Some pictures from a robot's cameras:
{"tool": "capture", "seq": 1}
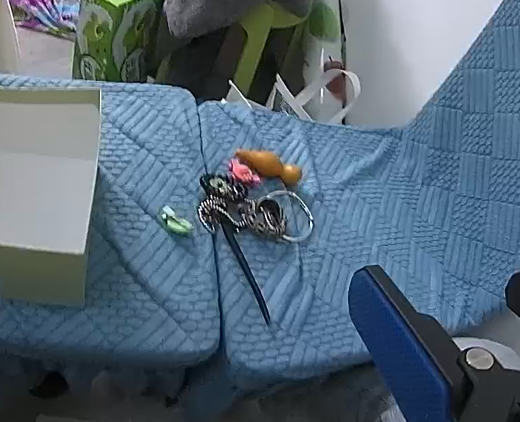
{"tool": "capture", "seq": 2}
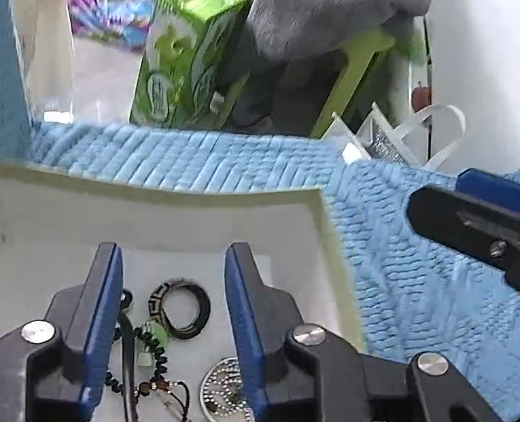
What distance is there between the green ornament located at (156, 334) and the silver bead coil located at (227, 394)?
2.8 inches
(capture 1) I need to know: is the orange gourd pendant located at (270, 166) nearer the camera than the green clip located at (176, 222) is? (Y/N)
N
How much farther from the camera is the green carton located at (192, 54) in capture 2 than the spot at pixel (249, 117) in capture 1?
7.1 inches
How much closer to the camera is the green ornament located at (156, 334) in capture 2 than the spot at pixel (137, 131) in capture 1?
7.4 inches
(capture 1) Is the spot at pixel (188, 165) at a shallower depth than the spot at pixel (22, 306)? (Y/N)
N
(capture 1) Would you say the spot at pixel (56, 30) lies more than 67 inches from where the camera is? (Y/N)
N
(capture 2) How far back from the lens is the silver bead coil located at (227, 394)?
11.8 inches
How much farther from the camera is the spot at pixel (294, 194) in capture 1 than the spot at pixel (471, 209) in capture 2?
15.0 inches
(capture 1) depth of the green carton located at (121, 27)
31.8 inches
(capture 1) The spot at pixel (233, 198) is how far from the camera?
18.2 inches
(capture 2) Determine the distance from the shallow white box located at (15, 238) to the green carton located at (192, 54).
21.6 inches
